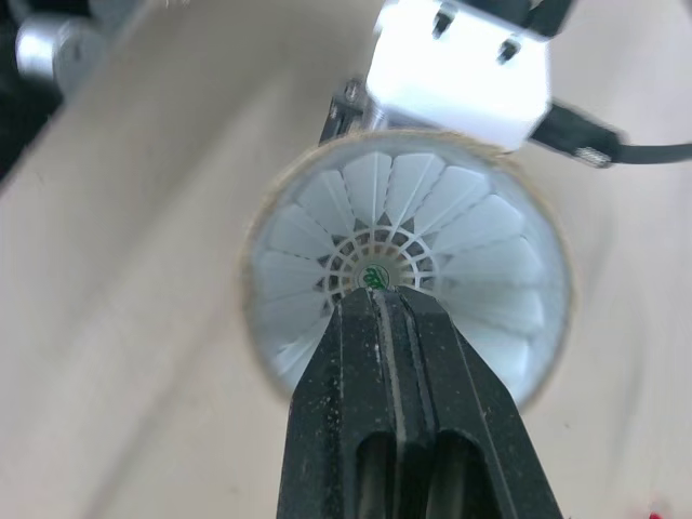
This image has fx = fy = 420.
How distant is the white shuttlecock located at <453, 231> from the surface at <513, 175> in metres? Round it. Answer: 0.02 m
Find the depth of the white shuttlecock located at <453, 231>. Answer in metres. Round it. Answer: 0.11 m
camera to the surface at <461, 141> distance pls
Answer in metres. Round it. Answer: 0.10 m
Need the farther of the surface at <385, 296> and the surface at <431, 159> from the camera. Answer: the surface at <431, 159>
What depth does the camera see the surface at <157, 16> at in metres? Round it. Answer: 0.26 m
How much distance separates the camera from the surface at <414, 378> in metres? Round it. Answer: 0.06 m
